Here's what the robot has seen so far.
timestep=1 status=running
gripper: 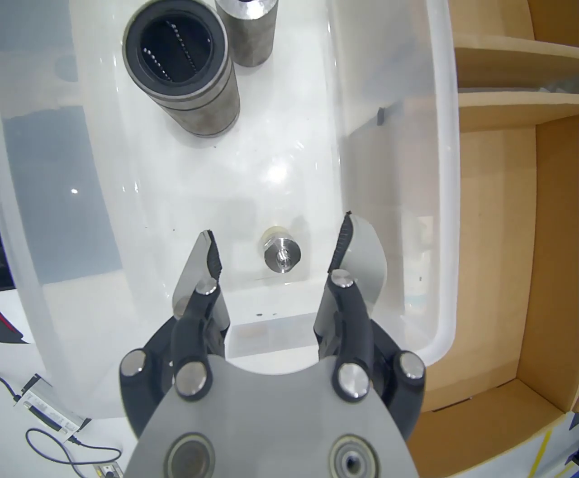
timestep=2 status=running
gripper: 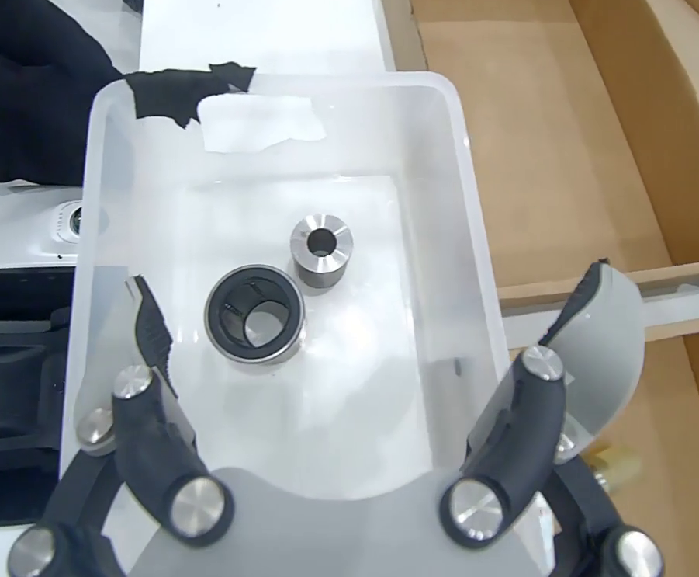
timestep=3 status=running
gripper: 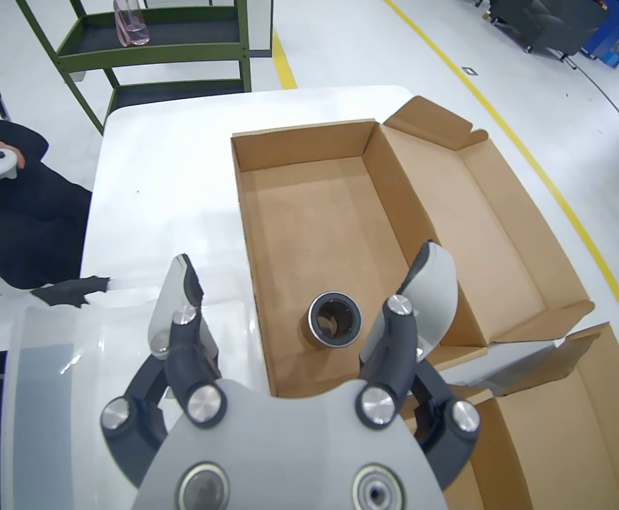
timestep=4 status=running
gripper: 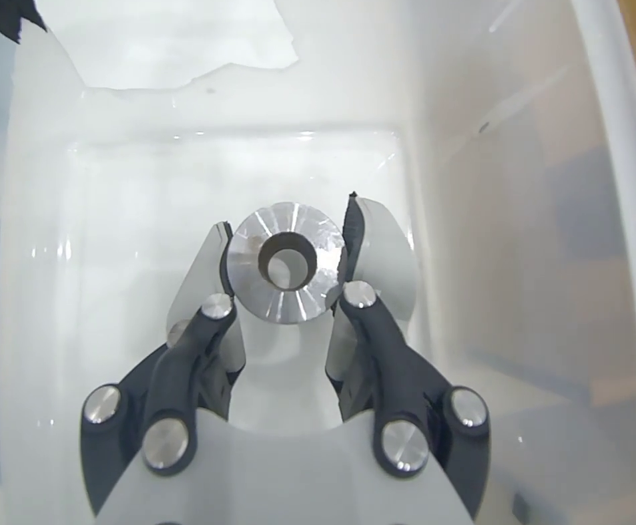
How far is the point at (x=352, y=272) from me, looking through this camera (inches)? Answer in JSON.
{"result_in": 4.0}
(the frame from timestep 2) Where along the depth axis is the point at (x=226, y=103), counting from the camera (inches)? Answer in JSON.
{"result_in": 7.8}
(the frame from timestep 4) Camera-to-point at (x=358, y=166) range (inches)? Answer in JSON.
{"result_in": 6.2}
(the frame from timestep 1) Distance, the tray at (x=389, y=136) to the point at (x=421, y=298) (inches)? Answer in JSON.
{"result_in": 3.7}
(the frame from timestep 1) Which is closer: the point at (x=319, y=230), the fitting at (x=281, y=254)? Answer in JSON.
{"result": "fitting at (x=281, y=254)"}
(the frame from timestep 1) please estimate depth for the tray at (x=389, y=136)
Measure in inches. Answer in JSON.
{"result_in": 4.8}
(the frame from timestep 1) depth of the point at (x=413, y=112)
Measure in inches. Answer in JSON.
{"result_in": 4.0}
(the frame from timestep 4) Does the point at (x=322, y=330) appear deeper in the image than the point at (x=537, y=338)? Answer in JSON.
{"result": true}
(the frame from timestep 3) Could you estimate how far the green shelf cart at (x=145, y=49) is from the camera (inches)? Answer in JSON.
{"result_in": 28.0}
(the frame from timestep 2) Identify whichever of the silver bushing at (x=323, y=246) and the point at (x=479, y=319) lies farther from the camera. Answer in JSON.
{"result": "silver bushing at (x=323, y=246)"}
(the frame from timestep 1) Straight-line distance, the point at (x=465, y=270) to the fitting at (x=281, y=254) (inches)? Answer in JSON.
{"result_in": 7.8}
